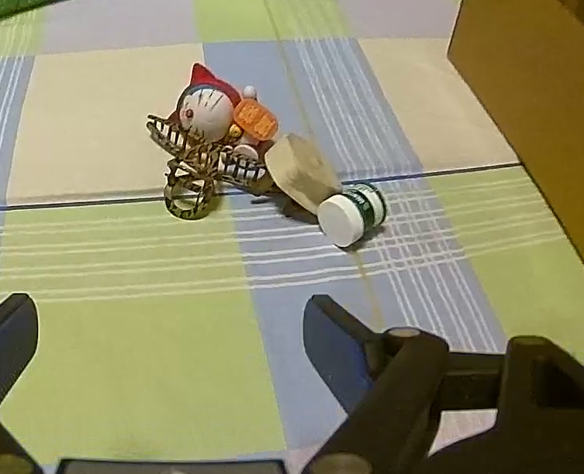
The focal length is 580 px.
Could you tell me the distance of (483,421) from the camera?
28.6 cm

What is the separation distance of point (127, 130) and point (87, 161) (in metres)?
0.04

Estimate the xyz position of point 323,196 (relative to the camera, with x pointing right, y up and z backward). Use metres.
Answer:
(0.020, 0.025, -0.358)

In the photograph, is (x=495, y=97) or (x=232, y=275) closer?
(x=232, y=275)

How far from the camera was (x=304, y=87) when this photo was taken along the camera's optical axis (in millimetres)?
458

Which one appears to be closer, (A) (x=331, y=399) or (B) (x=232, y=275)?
(A) (x=331, y=399)

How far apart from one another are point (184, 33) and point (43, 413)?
35.3 cm

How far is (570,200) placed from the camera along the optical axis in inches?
15.26

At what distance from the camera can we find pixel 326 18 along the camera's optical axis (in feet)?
1.75

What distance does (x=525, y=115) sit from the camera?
42.2 centimetres

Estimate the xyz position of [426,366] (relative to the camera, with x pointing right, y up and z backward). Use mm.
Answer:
(24, -22, -97)

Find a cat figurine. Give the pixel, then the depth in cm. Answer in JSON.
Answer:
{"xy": [217, 113], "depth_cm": 37.1}

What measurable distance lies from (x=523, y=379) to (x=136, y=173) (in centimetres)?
32.8

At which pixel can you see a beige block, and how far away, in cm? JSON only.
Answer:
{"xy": [302, 173], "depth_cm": 34.5}

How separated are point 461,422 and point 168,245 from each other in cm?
19.8

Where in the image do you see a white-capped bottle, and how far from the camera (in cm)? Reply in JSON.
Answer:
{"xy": [353, 214], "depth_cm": 34.3}

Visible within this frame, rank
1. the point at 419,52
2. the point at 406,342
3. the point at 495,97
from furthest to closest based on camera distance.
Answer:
the point at 419,52 → the point at 495,97 → the point at 406,342

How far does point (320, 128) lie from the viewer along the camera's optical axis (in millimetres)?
430

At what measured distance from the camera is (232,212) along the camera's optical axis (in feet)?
1.21

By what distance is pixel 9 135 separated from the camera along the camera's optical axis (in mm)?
377
